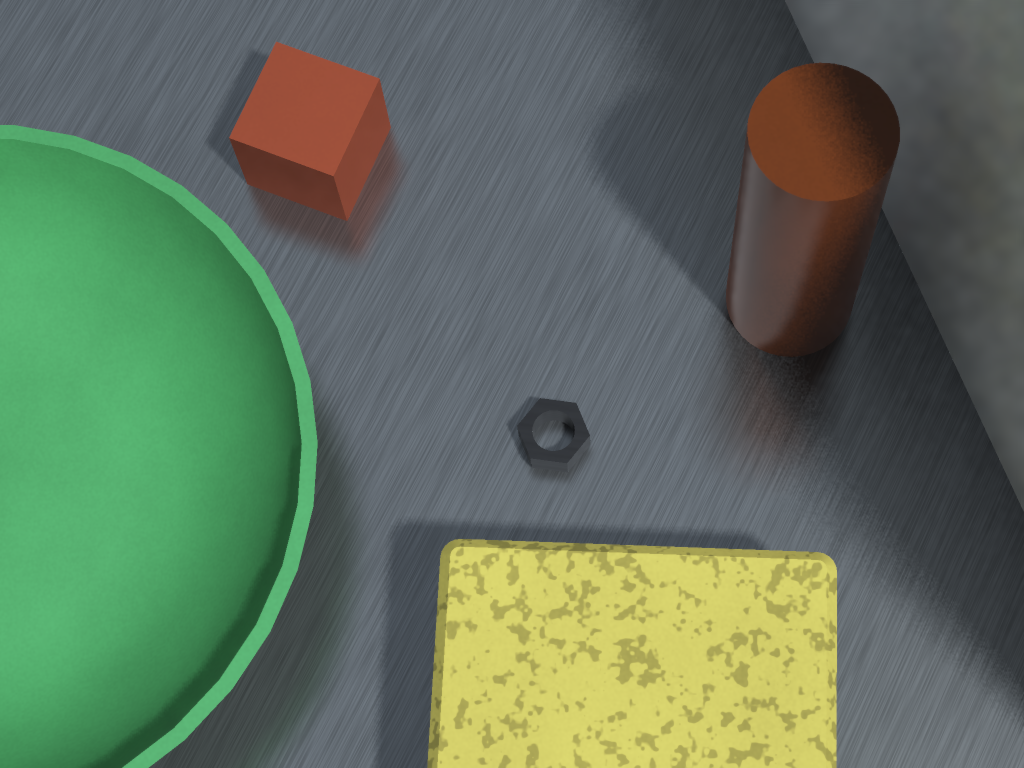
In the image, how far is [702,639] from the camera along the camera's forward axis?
394 mm

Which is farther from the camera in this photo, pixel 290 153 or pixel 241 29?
pixel 241 29

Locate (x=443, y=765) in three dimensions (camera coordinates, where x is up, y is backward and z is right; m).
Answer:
(-0.068, -0.389, -0.012)

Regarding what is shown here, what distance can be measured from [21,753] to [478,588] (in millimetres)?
95

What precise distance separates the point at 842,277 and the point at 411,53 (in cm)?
11.7

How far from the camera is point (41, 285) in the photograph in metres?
0.452

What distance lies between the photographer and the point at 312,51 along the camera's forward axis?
0.476 meters

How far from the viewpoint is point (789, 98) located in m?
0.379

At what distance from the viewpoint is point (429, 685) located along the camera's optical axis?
43.0cm

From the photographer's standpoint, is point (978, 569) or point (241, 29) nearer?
point (978, 569)

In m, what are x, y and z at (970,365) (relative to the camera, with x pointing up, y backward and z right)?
(0.004, -0.435, 0.091)

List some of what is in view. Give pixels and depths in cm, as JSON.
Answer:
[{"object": "nut", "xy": [545, 415], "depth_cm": 44.2}, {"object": "cube", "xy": [311, 130], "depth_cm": 44.4}]

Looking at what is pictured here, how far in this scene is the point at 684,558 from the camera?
1.309 feet

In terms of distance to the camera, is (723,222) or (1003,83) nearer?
(1003,83)

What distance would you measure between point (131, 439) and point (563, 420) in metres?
0.088

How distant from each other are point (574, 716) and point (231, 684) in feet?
0.206

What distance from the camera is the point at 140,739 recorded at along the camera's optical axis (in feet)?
1.331

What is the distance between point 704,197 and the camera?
0.460 metres
